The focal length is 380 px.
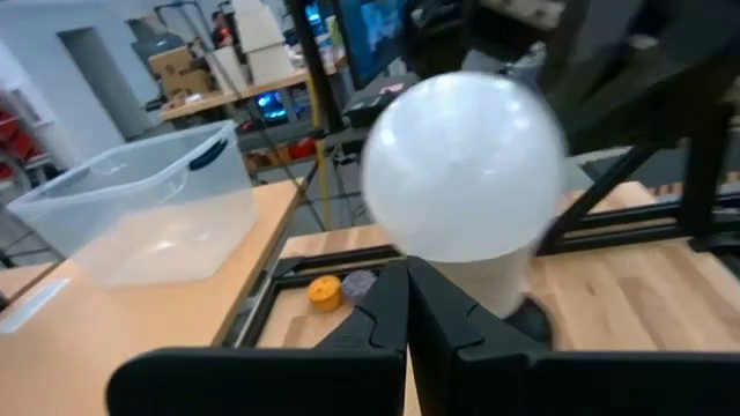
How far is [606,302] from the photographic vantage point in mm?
570

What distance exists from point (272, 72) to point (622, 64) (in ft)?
7.369

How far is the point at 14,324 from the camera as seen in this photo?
0.880 meters

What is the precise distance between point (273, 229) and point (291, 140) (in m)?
1.422

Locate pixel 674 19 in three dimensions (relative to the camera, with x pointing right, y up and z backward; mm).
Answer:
(125, 80, -154)

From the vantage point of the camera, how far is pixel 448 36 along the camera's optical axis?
0.441 m

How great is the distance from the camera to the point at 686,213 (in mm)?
598

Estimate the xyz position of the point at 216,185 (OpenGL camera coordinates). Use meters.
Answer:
(-0.360, 0.059, -0.858)

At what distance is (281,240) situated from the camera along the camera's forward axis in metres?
1.013

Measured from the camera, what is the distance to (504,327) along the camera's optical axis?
0.065 m

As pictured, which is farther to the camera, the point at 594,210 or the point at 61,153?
the point at 61,153

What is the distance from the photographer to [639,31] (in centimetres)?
15.7

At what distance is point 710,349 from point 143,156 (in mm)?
1237

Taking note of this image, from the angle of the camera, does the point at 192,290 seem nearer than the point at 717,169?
No

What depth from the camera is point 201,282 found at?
850 millimetres

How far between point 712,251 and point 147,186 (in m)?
0.993
